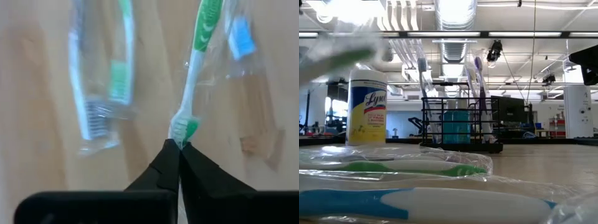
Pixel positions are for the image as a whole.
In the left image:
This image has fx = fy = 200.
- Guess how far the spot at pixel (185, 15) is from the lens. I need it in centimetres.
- About 20.7 cm.
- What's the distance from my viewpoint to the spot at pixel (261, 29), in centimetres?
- About 21.4 cm.
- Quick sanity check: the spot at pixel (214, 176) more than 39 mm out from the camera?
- Yes.
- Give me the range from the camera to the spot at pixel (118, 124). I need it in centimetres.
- About 18.5 cm.
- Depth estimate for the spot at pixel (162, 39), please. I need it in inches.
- About 7.9 in.
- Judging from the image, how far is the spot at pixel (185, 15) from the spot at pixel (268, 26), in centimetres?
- About 9.5 cm.
